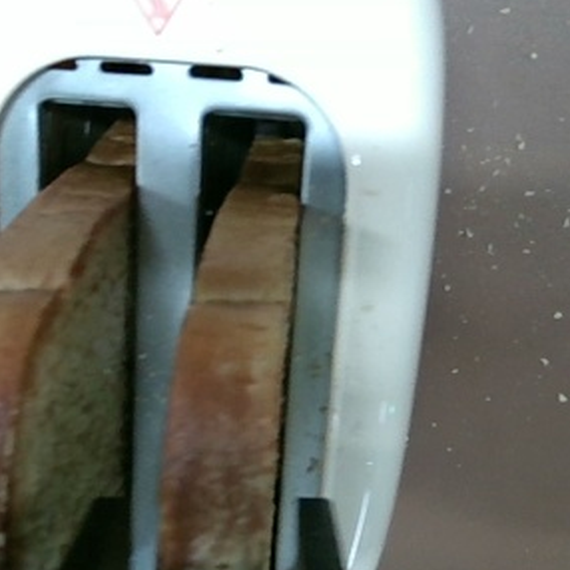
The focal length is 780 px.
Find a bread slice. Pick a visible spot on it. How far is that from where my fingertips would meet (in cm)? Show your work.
Where the fingertips would meet: at (208, 541), depth ≈ 16.4 cm
Bread slice: at (218, 491), depth ≈ 12.3 cm
Ahead = object depth − fingertip depth = 12.3 − 16.4 = -4.1 cm
Right of the fingertips ≈ 0.4 cm
Down from the fingertips ≈ -2.4 cm
Straight-line distance = √(ahead² + right² + down²) = √((-4.1)² + 0.4² + (-2.4)²) = 4.8 cm
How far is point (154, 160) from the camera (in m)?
0.191
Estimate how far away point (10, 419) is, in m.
0.131
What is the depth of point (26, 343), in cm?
13.7
